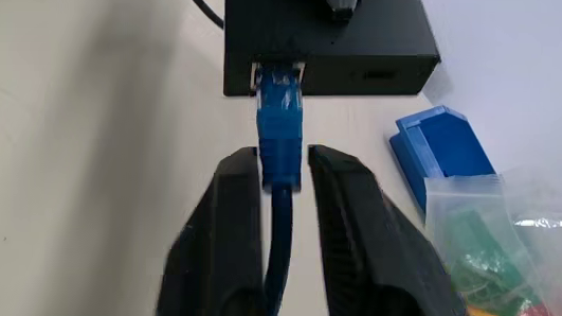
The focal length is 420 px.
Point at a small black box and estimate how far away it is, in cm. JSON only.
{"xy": [378, 53], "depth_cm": 10.8}
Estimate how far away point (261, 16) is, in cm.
11.3
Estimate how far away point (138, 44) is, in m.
0.259
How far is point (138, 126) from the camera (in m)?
0.224
